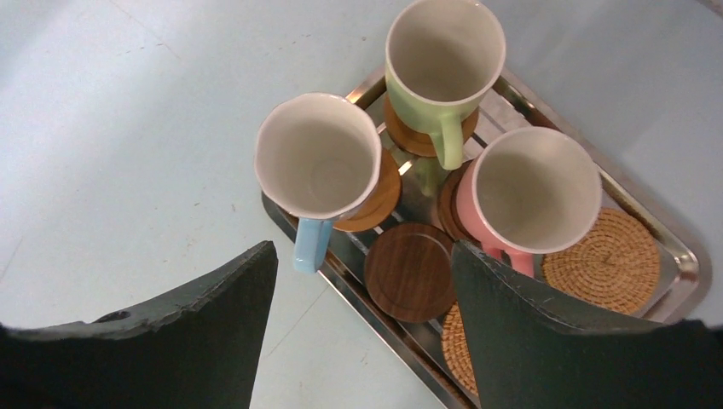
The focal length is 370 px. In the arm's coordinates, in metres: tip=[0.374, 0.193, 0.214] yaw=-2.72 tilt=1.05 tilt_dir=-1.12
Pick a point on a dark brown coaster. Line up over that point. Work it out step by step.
Dark brown coaster: pixel (407, 264)
Spot straight below the gripper: (376, 258)
Error right in the picture ~ 0.029 m
Error up in the picture ~ -0.006 m
Picture right, in the arm's axes = (cos(yaw), sin(yaw)) = (cos(-2.72), sin(-2.72)) = (-0.912, -0.409)
Picture up, in the arm's axes = (-sin(yaw), cos(yaw)) = (0.409, -0.912)
Move = error right * picture right + error up * picture up = 0.029 * (-0.912, -0.409) + (-0.006) * (0.409, -0.912) = (-0.029, -0.006) m
Target = tip + move = (0.374, 0.193) + (-0.029, -0.006) = (0.345, 0.187) m
Length of the move = sqrt((-0.029)**2 + (-0.006)**2) = 0.030 m
Lined up before moving (within 0.02 m)? 0.030 >= 0.02, so no
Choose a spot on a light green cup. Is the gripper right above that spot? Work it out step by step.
Light green cup: pixel (445, 38)
Spot straight below the gripper: (376, 258)
Error right in the picture ~ 0.056 m
Error up in the picture ~ 0.163 m
Picture right, in the arm's axes = (cos(yaw), sin(yaw)) = (cos(-2.72), sin(-2.72)) = (-0.912, -0.409)
Picture up, in the arm's axes = (-sin(yaw), cos(yaw)) = (0.409, -0.912)
Move = error right * picture right + error up * picture up = 0.056 * (-0.912, -0.409) + 0.163 * (0.409, -0.912) = (0.016, -0.172) m
Target = tip + move = (0.374, 0.193) + (0.016, -0.172) = (0.390, 0.021) m
Length of the move = sqrt(0.016**2 + (-0.172)**2) = 0.173 m
Lined up (within 0.02 m)? 0.173 >= 0.02, so no
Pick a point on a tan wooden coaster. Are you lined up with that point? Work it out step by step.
Tan wooden coaster: pixel (604, 272)
Spot straight below the gripper: (376, 258)
Error right in the picture ~ 0.202 m
Error up in the picture ~ -0.013 m
Picture right, in the arm's axes = (cos(yaw), sin(yaw)) = (cos(-2.72), sin(-2.72)) = (-0.912, -0.409)
Picture up, in the arm's axes = (-sin(yaw), cos(yaw)) = (0.409, -0.912)
Move = error right * picture right + error up * picture up = 0.202 * (-0.912, -0.409) + (-0.013) * (0.409, -0.912) = (-0.190, -0.071) m
Target = tip + move = (0.374, 0.193) + (-0.190, -0.071) = (0.184, 0.122) m
Length of the move = sqrt((-0.190)**2 + (-0.071)**2) = 0.203 m
Lined up (within 0.02 m)? 0.203 >= 0.02, so no
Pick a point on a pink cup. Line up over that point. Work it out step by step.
Pink cup: pixel (530, 187)
Spot straight below the gripper: (376, 258)
Error right in the picture ~ 0.124 m
Error up in the picture ~ 0.054 m
Picture right, in the arm's axes = (cos(yaw), sin(yaw)) = (cos(-2.72), sin(-2.72)) = (-0.912, -0.409)
Picture up, in the arm's axes = (-sin(yaw), cos(yaw)) = (0.409, -0.912)
Move = error right * picture right + error up * picture up = 0.124 * (-0.912, -0.409) + 0.054 * (0.409, -0.912) = (-0.091, -0.100) m
Target = tip + move = (0.374, 0.193) + (-0.091, -0.100) = (0.283, 0.093) m
Length of the move = sqrt((-0.091)**2 + (-0.100)**2) = 0.135 m
Lined up before moving (within 0.02 m)? 0.135 >= 0.02, so no
